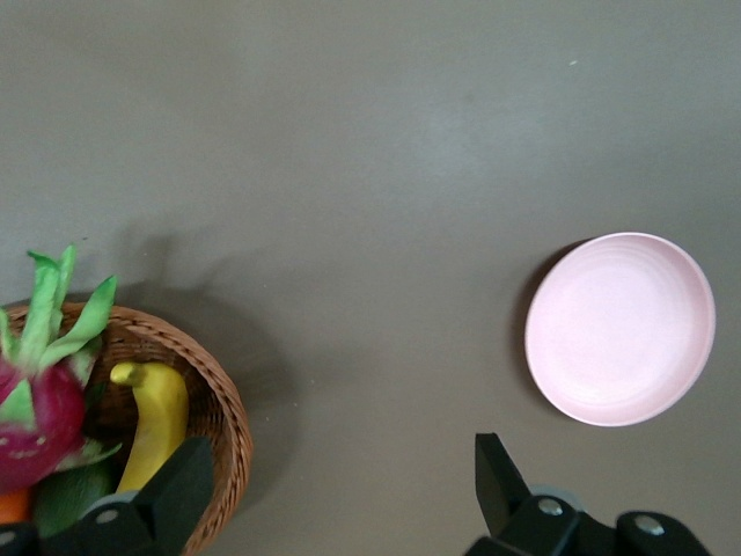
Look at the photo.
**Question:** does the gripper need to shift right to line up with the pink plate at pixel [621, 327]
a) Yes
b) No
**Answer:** a) Yes

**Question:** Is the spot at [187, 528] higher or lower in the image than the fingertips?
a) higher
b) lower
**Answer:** b) lower

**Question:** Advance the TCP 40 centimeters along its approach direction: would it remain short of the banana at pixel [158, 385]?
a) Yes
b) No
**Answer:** b) No

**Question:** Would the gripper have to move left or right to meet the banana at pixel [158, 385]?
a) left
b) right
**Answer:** a) left

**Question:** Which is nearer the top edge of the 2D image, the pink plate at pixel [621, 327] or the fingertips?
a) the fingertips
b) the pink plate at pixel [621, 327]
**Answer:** b) the pink plate at pixel [621, 327]

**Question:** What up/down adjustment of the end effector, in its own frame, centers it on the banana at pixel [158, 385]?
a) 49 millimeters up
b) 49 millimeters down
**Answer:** b) 49 millimeters down

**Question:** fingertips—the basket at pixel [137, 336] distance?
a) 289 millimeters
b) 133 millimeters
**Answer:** a) 289 millimeters

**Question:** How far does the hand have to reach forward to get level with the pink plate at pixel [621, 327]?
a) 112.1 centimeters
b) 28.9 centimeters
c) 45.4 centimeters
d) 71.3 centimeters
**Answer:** b) 28.9 centimeters

